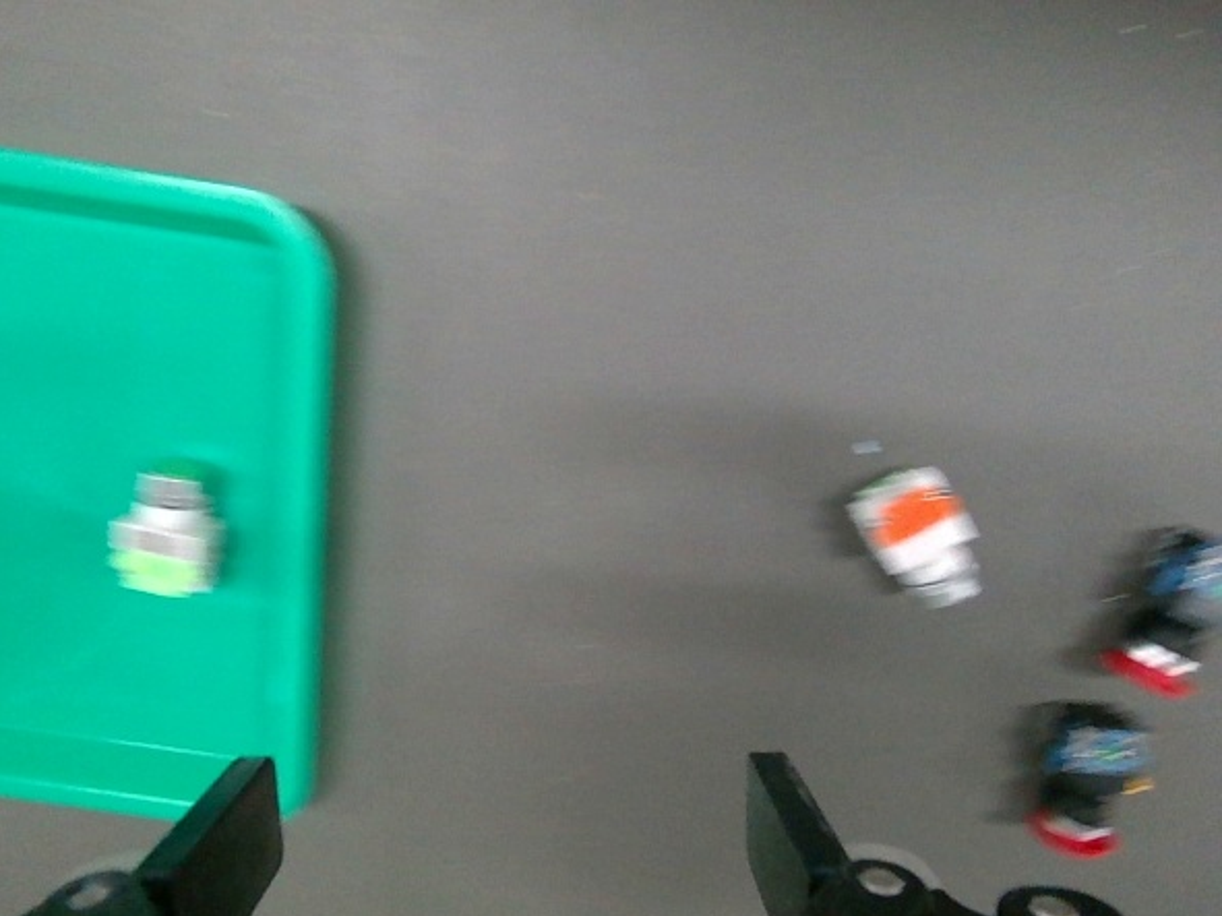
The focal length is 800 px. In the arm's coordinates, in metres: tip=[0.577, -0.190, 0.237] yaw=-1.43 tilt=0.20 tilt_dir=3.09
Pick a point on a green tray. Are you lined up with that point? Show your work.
Green tray: pixel (23, 311)
Where the gripper would land: (563, 491)
Offset right in the image ≈ -0.255 m
Offset up in the image ≈ 0.092 m
Image right, in the arm's axes = (cos(yaw), sin(yaw)) = (cos(-1.43), sin(-1.43)) = (0.140, -0.990)
Image up, in the arm's axes = (-sin(yaw), cos(yaw)) = (0.990, 0.140)
Move = offset right × image right + offset up × image up = -0.255 × (0.140, -0.990) + 0.092 × (0.990, 0.140) = (0.055, 0.265) m
New position = tip + move = (0.577, -0.190) + (0.055, 0.265) = (0.632, 0.075) m
Distance to move = √(0.055² + 0.265²) = 0.271 m
Lined up (within 0.02 m)? 0.271 ≥ 0.02, so no
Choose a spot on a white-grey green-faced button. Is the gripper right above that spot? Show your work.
White-grey green-faced button: pixel (170, 534)
Where the gripper would land: (563, 491)
Offset right in the image ≈ -0.186 m
Offset up in the image ≈ -0.012 m
Image right, in the arm's axes = (cos(yaw), sin(yaw)) = (cos(-1.43), sin(-1.43)) = (0.140, -0.990)
Image up, in the arm's axes = (-sin(yaw), cos(yaw)) = (0.990, 0.140)
Move = offset right × image right + offset up × image up = -0.186 × (0.140, -0.990) + (-0.012) × (0.990, 0.140) = (-0.038, 0.182) m
New position = tip + move = (0.577, -0.190) + (-0.038, 0.182) = (0.539, -0.008) m
Distance to move = √((-0.038)² + 0.182²) = 0.186 m
Lined up (within 0.02 m)? 0.186 ≥ 0.02, so no
